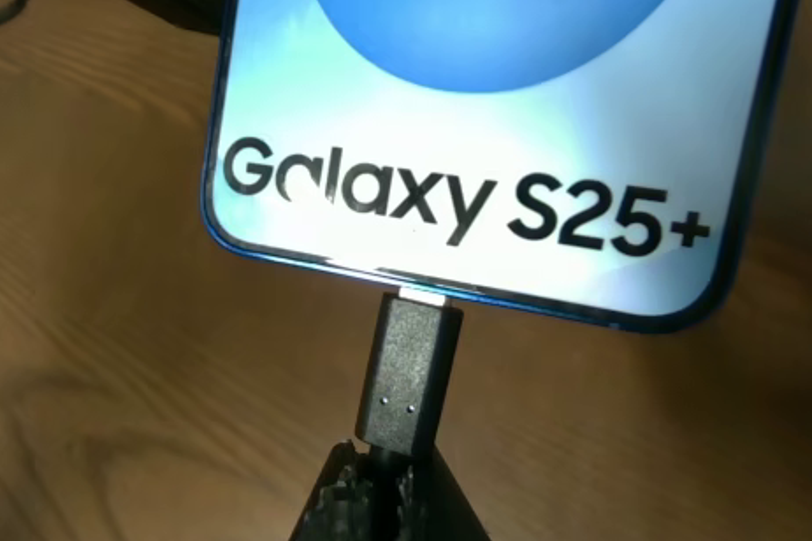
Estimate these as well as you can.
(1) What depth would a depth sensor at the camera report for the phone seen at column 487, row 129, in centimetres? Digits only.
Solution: 7.8
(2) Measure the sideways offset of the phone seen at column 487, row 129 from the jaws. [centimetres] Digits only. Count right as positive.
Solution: 1.7
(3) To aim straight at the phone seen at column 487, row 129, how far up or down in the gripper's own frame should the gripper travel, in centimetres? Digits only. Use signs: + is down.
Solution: -5.8
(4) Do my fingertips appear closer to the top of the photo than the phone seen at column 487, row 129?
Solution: no
